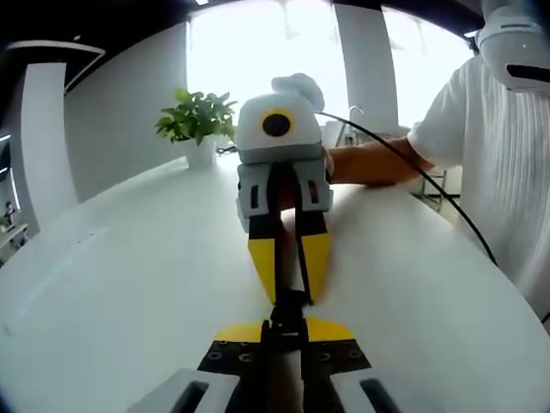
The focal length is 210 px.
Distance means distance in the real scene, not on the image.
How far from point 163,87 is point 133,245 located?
7.600ft

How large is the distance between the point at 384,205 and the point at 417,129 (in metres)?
0.139

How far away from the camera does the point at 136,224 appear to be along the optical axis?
1.068ft

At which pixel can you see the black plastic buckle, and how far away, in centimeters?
[288, 312], 12.5 centimeters

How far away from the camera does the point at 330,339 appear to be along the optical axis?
77 millimetres

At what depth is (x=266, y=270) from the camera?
5.96 inches

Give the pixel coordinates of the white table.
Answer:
(92, 290)

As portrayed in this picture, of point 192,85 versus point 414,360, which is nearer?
point 414,360

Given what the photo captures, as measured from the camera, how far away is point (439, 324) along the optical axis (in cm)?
9.6

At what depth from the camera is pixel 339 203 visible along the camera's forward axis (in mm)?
317

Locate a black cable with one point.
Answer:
[458,208]

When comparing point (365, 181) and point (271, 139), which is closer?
point (271, 139)

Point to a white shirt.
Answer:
(516, 152)

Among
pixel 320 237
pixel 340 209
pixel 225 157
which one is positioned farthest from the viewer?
pixel 225 157

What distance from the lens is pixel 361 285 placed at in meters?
0.152

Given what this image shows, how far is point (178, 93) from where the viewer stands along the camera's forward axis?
2.484ft

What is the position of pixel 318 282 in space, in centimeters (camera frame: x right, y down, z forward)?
(3.2, 5.5, 14.4)

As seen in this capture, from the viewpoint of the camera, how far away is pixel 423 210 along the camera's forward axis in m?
0.263

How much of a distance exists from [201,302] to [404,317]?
0.158m

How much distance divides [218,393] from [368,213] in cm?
27.7

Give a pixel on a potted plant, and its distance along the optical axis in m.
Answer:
[195, 123], 0.722 m

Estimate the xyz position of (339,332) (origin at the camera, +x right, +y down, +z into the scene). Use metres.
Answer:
(0.030, 0.059, 0.082)
